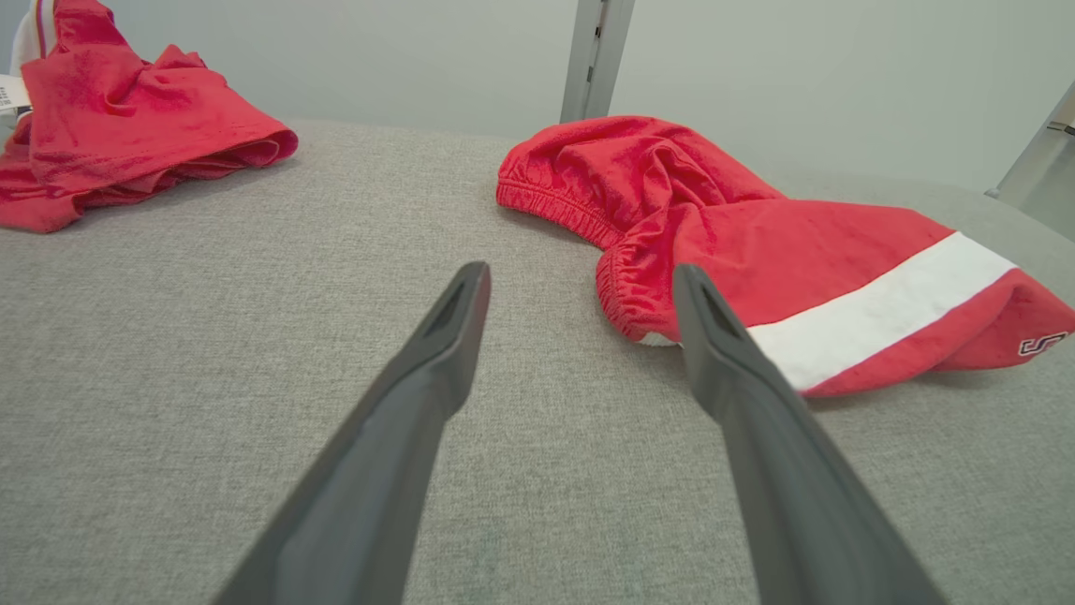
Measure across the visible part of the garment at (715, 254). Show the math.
Physical span ≈ 30.5 cm
Endpoints: (498, 175), (1017, 365)
Span in pixels = √((1017 − 498)² + (365 − 175)²) = 553 px
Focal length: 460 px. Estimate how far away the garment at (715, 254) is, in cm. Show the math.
Distance = focal length × physical span / span in pixels = 460 × 30.5 / 553 = 25.4 cm
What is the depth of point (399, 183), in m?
0.31
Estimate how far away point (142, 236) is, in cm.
23.4
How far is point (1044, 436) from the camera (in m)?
0.23
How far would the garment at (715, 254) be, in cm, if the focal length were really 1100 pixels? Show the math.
Distance = focal length × physical span / span in pixels = 1100 × 30.5 / 553 = 60.7 cm
